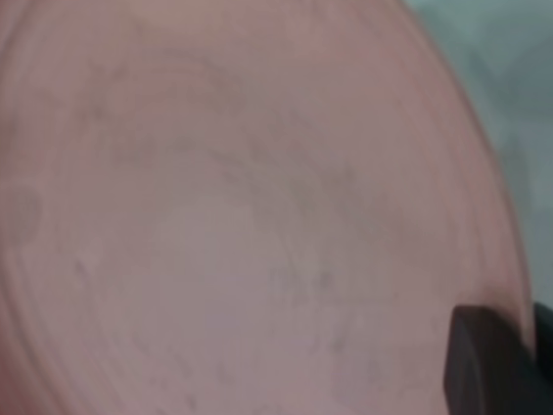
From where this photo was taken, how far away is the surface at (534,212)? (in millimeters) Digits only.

199

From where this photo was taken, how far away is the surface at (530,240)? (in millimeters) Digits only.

199

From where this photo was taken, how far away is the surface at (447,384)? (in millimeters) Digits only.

125

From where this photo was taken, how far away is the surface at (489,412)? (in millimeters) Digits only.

88

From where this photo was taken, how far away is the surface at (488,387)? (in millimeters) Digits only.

94

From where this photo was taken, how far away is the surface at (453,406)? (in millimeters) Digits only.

119

